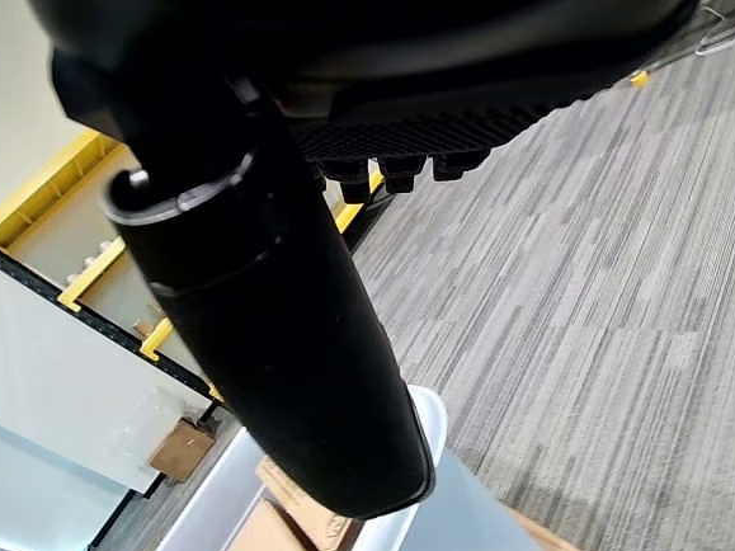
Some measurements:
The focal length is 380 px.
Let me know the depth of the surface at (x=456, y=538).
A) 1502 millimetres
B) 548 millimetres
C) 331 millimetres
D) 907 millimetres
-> C
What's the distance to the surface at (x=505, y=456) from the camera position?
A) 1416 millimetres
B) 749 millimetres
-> B
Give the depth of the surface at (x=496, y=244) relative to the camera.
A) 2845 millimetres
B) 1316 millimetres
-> B
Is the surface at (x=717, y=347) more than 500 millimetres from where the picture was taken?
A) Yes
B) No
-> A
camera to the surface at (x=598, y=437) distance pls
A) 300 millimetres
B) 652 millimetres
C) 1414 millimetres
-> B
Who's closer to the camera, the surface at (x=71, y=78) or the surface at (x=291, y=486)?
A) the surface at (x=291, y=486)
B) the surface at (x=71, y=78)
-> B
